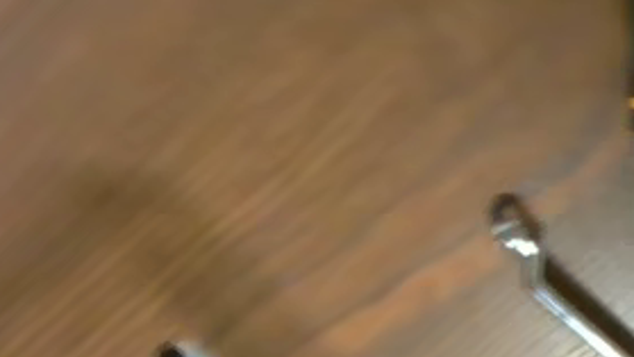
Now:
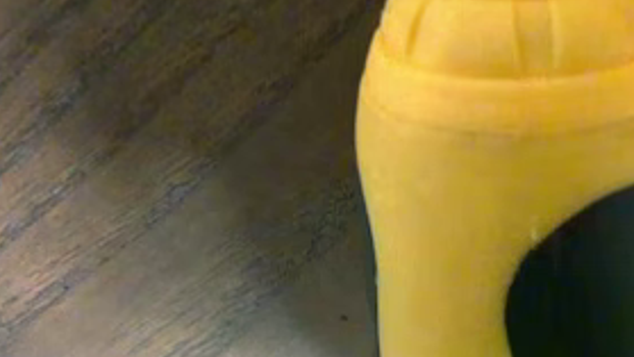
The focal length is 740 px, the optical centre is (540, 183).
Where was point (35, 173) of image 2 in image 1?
[482, 11]
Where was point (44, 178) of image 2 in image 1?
[484, 13]
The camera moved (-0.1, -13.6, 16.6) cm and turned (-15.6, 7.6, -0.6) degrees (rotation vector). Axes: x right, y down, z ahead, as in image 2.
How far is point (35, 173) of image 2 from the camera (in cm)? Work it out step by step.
In image 1: (482, 11)
Lens distortion: too large to triangulate
Estimated depth ≈ 8.0 cm
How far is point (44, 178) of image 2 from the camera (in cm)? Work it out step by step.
In image 1: (484, 13)
Lens distortion: too large to triangulate
Estimated depth ≈ 8.0 cm
